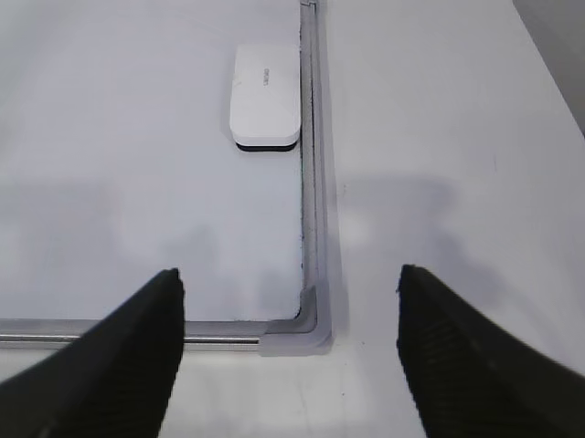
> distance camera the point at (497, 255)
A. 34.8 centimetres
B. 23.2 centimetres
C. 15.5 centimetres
A
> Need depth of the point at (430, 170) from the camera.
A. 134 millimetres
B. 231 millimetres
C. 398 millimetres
C
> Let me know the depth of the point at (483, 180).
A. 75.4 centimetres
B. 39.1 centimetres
B
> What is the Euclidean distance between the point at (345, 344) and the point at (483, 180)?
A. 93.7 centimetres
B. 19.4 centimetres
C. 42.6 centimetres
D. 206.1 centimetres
B
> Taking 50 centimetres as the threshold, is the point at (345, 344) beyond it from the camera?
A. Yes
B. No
B
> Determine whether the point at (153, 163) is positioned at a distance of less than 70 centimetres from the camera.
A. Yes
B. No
A
